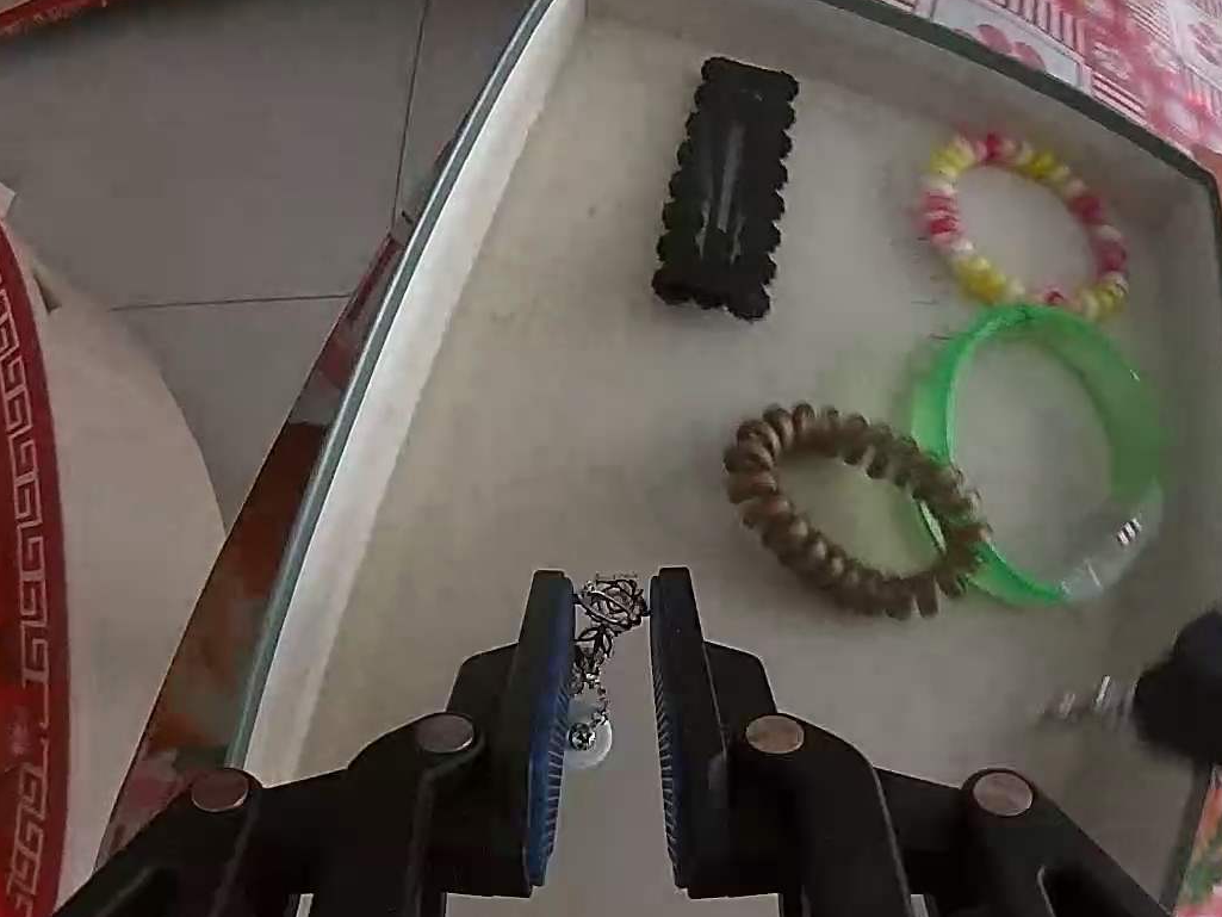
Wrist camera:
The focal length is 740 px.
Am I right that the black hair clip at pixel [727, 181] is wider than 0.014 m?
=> Yes.
